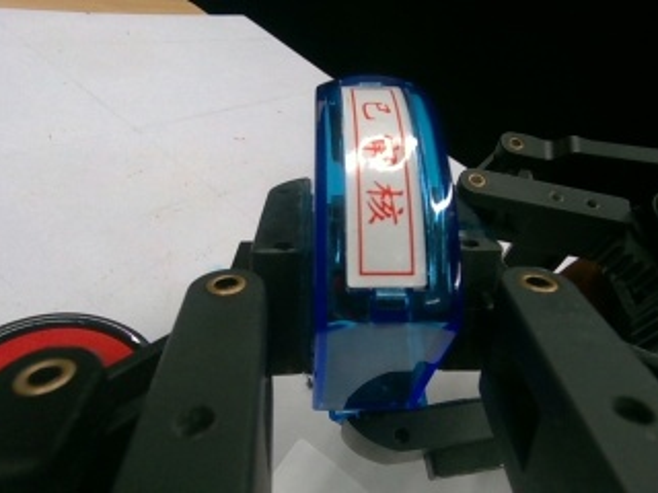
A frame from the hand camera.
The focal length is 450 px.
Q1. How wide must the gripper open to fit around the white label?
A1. 13 mm.

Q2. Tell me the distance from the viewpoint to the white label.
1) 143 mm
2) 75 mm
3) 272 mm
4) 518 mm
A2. 2)

